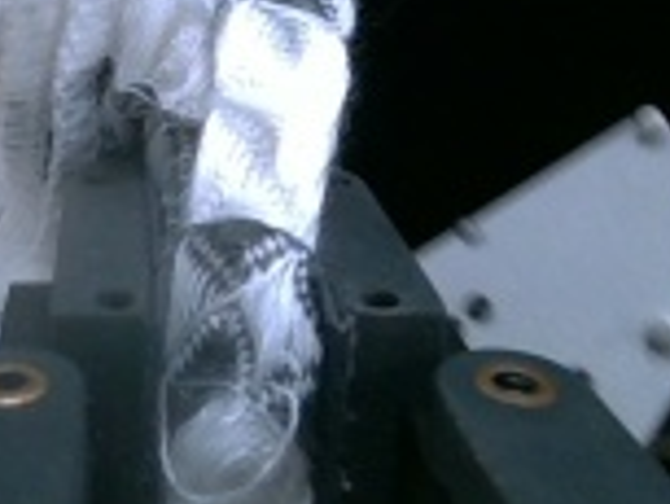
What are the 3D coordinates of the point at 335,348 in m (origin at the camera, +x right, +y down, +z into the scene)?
(0.000, 0.008, 0.081)

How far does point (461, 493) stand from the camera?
7.0 centimetres

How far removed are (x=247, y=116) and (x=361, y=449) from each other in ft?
0.098

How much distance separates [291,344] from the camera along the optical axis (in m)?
0.082

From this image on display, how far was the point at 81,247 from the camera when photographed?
82 mm

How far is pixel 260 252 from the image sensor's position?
0.273 ft

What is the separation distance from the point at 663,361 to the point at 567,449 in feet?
0.375

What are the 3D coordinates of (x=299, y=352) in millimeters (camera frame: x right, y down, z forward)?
(-3, 8, 83)

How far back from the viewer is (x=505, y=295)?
0.611ft

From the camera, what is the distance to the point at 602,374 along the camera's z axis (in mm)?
175

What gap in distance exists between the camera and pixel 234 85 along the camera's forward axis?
8.5 centimetres

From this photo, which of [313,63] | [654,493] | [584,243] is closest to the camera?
[654,493]

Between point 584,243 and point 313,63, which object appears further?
point 584,243

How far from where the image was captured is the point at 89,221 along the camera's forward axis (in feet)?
0.284

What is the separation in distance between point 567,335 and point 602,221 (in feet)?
0.104

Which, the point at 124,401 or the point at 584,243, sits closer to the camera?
the point at 124,401

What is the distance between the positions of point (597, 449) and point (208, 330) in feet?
0.102
